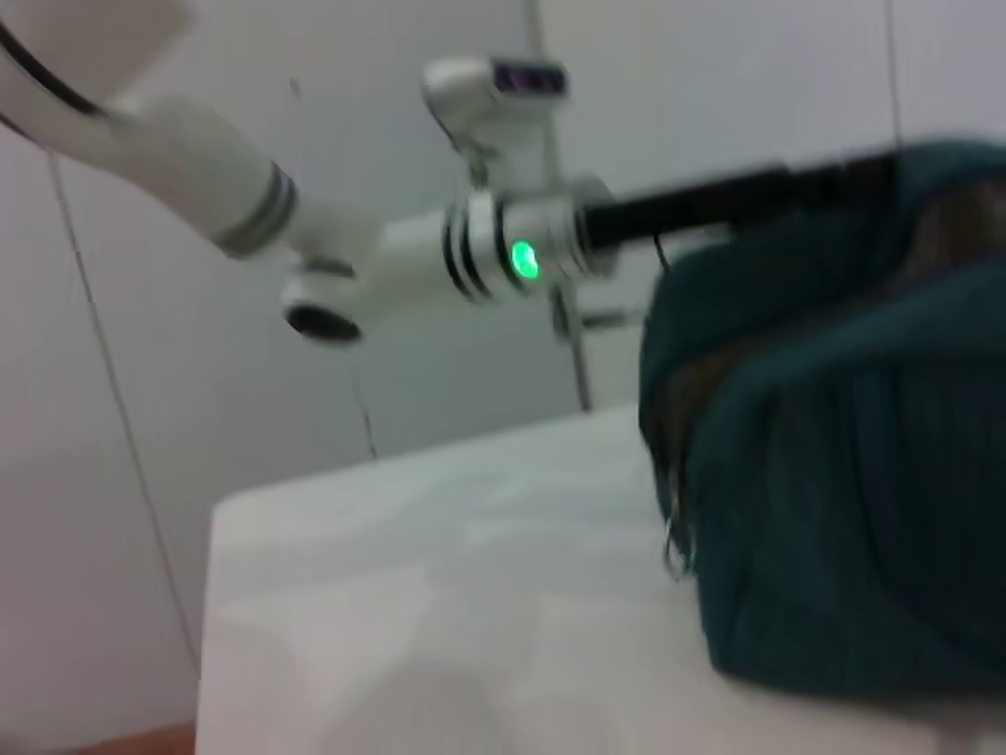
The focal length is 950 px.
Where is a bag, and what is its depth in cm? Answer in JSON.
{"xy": [849, 474], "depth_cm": 33.5}
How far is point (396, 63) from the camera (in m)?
1.35
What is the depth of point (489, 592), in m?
0.57
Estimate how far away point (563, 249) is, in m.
0.50
